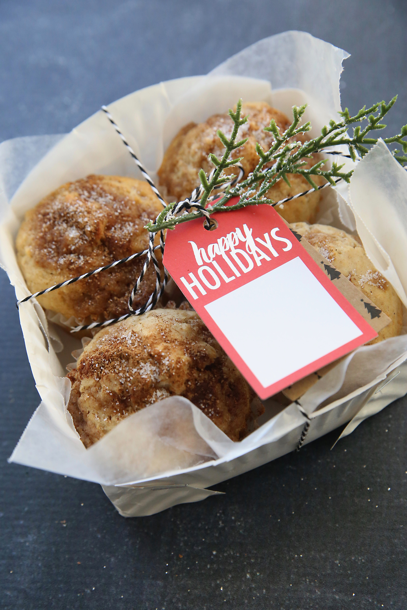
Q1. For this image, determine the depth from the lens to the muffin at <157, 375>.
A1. About 26.6 centimetres

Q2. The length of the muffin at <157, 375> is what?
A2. About 7.3 centimetres

